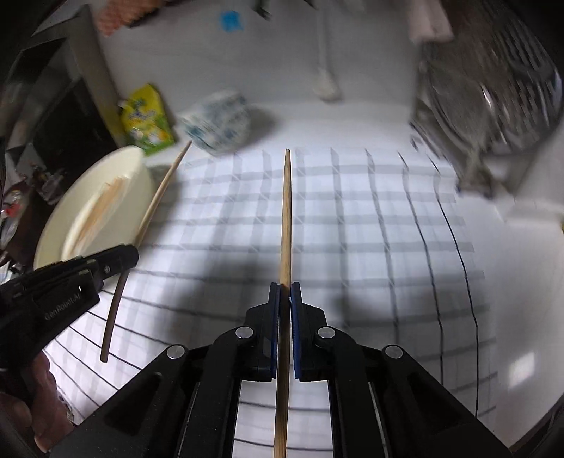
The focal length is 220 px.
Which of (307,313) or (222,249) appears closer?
(307,313)

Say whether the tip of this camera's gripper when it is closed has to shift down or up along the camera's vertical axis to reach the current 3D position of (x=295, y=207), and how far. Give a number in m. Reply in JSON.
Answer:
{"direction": "up", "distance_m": 0.076}

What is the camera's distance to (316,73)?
1.043ft

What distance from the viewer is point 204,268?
227 millimetres

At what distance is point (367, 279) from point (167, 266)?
0.22m

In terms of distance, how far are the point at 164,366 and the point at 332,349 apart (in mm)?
59

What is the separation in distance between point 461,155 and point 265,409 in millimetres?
444

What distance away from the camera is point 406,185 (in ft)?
0.81

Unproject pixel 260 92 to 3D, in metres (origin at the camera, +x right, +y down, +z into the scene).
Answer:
(-0.046, -0.297, 0.362)

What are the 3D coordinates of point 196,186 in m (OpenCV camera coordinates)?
(-0.134, -0.082, 0.308)

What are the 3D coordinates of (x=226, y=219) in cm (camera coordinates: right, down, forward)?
(-7.0, -2.6, 26.3)

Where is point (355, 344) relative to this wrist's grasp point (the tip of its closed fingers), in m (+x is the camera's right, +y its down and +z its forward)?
(0.026, 0.002, -0.058)

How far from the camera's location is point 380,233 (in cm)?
22.1

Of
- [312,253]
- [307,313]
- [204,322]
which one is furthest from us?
[312,253]

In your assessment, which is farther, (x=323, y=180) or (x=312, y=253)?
(x=323, y=180)

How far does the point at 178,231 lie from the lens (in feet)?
0.87

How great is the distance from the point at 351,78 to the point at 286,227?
1.215 ft

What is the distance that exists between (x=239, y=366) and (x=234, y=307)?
0.14 metres

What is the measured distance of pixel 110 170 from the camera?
332 millimetres

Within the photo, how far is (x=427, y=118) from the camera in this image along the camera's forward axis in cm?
33.2

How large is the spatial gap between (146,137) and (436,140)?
2.032ft

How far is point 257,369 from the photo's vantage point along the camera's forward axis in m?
0.07

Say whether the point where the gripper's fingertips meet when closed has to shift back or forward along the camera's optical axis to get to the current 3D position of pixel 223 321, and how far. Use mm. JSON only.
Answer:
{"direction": "forward", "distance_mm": 61}

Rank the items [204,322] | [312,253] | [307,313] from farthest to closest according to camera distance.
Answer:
[312,253] > [204,322] > [307,313]

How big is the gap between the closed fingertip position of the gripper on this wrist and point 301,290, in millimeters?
72

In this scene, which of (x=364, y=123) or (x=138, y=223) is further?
(x=364, y=123)

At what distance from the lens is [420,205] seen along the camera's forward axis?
9.16 inches
